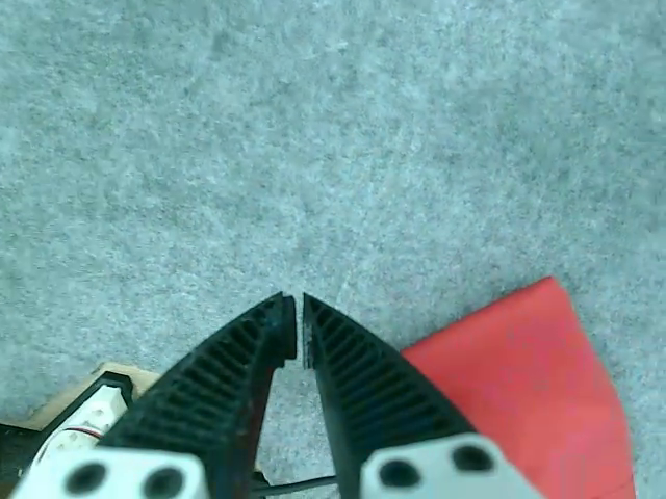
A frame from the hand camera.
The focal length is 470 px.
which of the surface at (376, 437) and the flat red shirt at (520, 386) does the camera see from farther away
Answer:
flat red shirt at (520, 386)
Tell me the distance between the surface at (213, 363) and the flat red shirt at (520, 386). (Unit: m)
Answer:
0.225
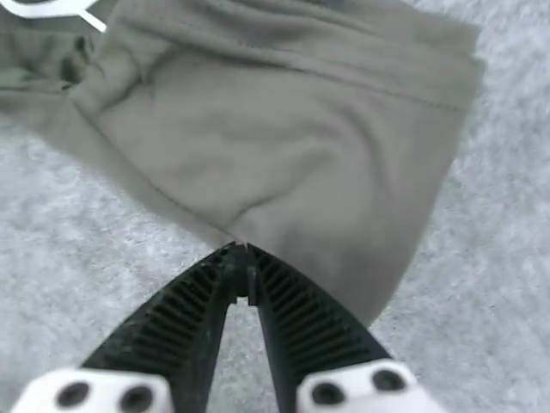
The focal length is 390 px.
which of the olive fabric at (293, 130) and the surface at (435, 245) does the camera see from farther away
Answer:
surface at (435, 245)
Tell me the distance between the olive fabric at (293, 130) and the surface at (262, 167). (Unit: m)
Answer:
0.019
